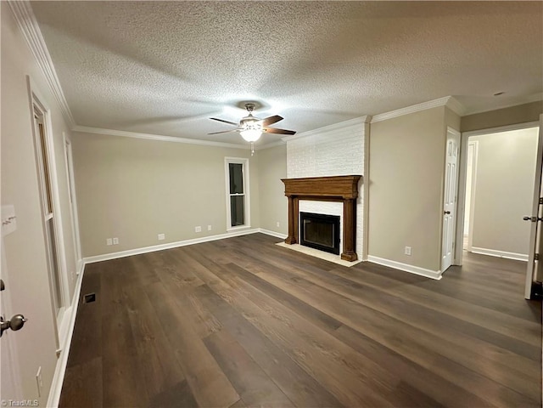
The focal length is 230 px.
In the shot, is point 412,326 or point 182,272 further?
point 182,272

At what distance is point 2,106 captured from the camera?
110 cm

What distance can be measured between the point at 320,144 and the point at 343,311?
3.15 metres

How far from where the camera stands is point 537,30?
1.61 meters

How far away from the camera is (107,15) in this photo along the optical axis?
145 centimetres

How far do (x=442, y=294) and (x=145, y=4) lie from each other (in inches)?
153

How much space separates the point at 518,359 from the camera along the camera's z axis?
1.75m

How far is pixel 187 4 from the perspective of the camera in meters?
1.38

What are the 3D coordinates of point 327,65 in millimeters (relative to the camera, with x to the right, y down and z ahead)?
(504, -1257, 2078)

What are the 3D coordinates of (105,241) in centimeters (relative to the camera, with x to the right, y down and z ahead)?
(-306, 70, 423)

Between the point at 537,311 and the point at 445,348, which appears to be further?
the point at 537,311

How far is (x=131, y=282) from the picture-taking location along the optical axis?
3.24 m

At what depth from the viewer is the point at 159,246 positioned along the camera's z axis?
4.83 m

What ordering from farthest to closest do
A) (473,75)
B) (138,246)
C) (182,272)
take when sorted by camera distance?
1. (138,246)
2. (182,272)
3. (473,75)

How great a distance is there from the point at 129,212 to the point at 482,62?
17.8 feet

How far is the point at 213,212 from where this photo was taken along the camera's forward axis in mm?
5613

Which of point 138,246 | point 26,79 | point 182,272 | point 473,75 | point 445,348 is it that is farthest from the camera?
point 138,246

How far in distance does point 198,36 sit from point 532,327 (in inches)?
149

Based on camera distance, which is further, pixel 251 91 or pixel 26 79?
pixel 251 91

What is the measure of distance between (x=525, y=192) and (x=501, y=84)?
239 centimetres

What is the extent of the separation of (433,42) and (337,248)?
10.8ft

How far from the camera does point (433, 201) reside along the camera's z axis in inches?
125

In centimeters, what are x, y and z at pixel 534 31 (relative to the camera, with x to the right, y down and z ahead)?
(185, -122, 162)
